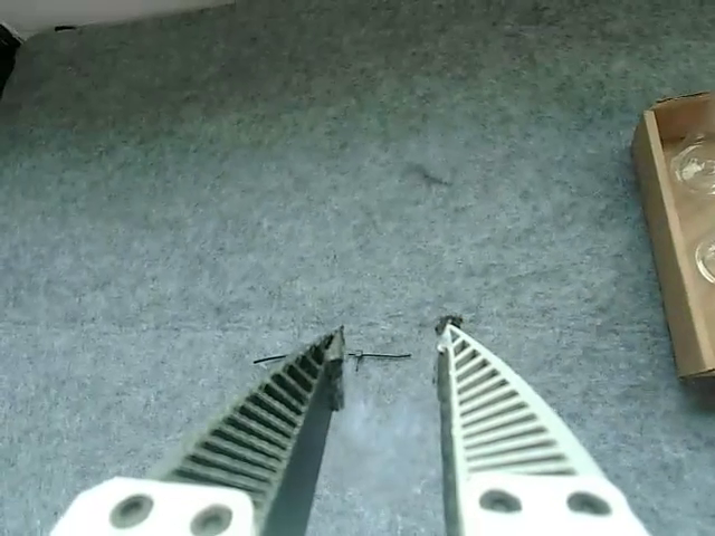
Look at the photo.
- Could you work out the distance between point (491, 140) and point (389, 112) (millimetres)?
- roughly 80 millimetres
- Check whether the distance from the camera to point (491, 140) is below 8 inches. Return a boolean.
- false
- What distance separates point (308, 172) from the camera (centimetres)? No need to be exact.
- roughly 39 centimetres
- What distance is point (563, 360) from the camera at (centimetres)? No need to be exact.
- roughly 31 centimetres
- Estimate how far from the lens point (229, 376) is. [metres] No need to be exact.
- roughly 0.36 metres
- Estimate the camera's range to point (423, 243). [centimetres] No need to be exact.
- roughly 35 centimetres
